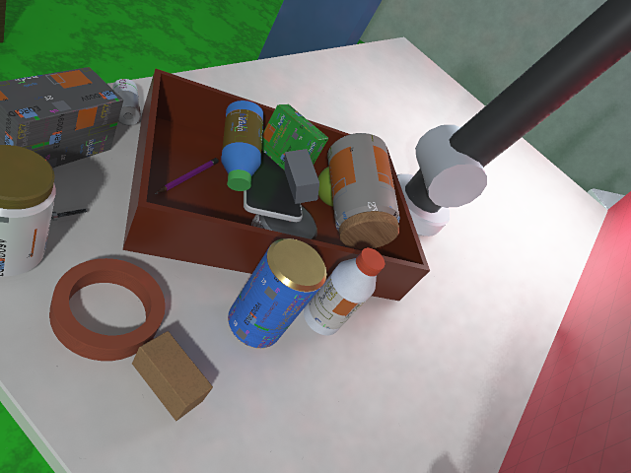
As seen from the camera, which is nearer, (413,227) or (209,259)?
(209,259)

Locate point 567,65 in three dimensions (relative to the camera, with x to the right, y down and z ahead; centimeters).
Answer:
(33.6, -22.8, 68.0)

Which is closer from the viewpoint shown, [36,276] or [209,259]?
[36,276]

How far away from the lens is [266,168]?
2.397ft

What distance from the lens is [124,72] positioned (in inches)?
81.82

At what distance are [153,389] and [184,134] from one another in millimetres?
395

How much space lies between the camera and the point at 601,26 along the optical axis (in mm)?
652

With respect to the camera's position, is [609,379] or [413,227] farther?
[413,227]

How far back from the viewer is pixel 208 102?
73.3 centimetres

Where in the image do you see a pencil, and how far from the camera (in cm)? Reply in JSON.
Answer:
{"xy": [187, 175], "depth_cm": 68.0}

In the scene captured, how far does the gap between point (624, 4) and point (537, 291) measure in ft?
1.59

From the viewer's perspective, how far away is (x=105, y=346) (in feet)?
1.53

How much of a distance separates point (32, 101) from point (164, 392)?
0.34 meters

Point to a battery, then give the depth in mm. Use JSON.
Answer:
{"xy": [130, 101], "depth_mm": 688}

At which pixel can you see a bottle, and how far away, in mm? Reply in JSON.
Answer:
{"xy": [242, 143], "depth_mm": 654}

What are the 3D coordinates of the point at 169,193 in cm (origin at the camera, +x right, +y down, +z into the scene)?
(-18.8, -5.5, 65.4)

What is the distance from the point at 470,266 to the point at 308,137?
376 millimetres

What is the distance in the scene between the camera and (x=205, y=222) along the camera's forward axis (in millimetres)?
555

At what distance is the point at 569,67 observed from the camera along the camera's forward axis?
2.230 feet

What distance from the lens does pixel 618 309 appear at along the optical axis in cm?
72.2
